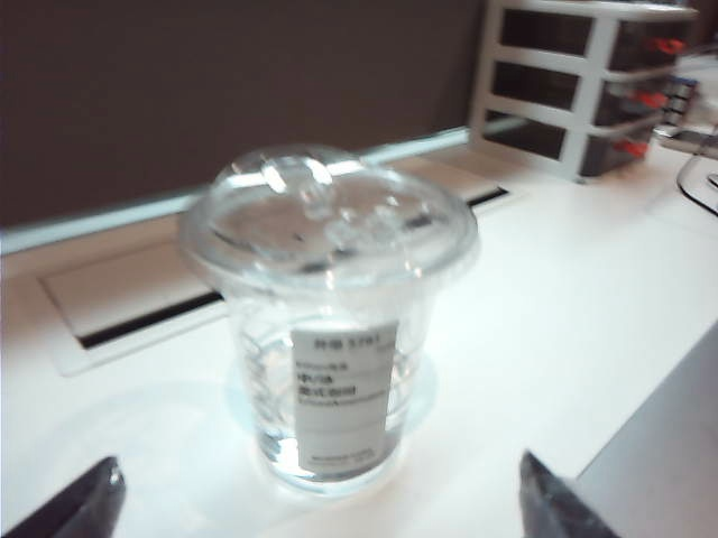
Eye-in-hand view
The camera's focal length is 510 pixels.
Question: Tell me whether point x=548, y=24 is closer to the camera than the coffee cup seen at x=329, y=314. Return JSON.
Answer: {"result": false}

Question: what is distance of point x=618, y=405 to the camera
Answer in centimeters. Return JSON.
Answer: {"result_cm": 23.9}

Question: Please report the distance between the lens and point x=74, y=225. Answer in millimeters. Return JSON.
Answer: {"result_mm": 380}

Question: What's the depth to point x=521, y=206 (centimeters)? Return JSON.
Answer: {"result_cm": 44.9}

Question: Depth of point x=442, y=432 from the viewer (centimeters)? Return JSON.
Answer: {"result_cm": 22.1}

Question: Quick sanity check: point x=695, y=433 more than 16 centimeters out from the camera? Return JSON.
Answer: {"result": true}

